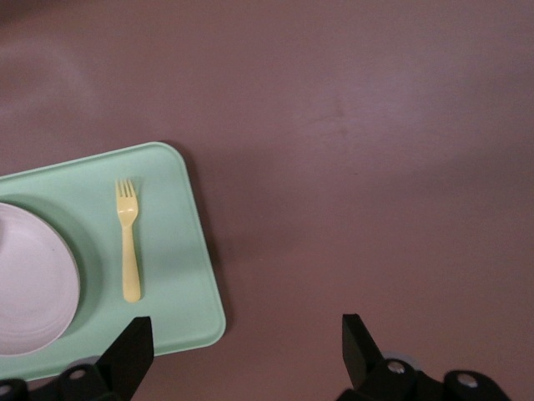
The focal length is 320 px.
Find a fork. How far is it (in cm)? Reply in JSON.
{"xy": [127, 200], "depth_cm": 38.9}
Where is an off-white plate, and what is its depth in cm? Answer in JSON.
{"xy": [39, 279], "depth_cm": 40.6}
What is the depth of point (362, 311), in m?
0.417
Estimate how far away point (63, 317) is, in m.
0.403
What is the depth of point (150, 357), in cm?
14.6
